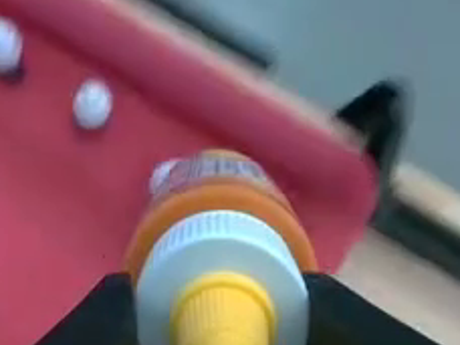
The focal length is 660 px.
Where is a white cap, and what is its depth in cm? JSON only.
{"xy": [1, 43], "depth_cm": 31.0}
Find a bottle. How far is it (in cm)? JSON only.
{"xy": [220, 259], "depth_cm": 9.9}
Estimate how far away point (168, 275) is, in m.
0.100
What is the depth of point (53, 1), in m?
0.317
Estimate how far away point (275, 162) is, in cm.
34.5
